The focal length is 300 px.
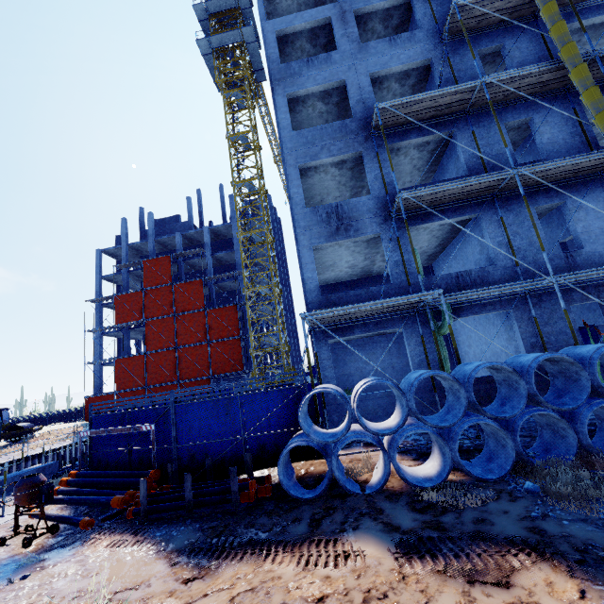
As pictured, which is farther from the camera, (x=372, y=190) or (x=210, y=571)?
(x=372, y=190)

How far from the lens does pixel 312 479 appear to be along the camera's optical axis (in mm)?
7191

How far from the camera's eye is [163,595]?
4.39 m

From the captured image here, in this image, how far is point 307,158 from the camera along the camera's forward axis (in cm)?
1370

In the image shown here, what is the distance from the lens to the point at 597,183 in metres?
11.8

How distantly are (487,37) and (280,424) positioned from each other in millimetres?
18728

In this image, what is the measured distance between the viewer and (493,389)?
1077 cm

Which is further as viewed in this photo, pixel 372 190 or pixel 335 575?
pixel 372 190

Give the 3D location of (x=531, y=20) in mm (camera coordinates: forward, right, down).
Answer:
(13414, 10207, -12513)

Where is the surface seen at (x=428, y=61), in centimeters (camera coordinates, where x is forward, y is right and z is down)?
(1412, 594, -1123)

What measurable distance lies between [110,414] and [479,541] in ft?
34.7

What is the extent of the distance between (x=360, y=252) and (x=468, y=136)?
22.0 ft

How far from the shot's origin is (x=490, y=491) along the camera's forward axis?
5.50m

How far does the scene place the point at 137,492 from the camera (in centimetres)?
758

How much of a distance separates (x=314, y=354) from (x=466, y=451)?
5.93 m

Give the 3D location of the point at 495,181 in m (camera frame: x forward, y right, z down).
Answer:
(11.13, 7.15, -4.44)

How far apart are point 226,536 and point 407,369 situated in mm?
15382

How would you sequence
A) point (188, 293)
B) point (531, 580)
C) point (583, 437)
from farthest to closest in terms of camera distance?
point (188, 293)
point (583, 437)
point (531, 580)

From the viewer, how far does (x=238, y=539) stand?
5547mm

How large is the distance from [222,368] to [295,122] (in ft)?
87.2

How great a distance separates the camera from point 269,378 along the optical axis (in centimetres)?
4359

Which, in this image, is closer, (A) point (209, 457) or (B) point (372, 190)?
(A) point (209, 457)

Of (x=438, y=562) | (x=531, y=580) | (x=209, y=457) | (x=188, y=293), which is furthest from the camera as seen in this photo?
(x=188, y=293)
